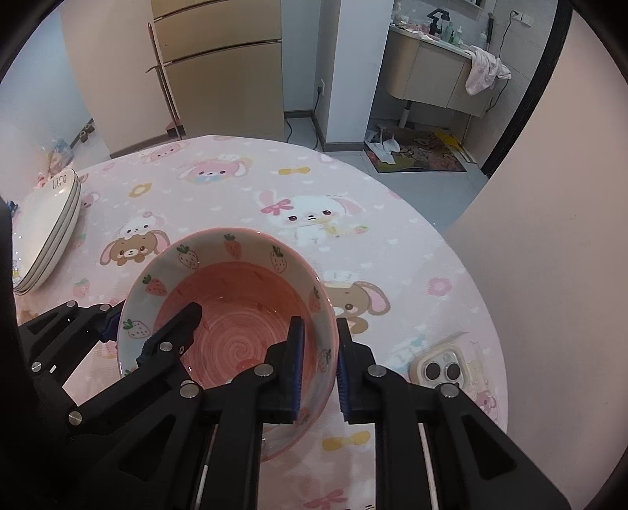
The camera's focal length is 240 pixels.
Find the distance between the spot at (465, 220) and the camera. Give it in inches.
Roughly 13.8 inches.
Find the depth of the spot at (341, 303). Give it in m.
Roughly 0.188 metres.
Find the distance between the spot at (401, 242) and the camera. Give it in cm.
Roughly 21.9 centimetres.
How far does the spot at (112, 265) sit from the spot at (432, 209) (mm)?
Roughly 1372 millimetres.
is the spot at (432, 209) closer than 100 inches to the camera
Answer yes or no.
Yes.
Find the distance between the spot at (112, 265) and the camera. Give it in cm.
Roughly 19.1 centimetres.
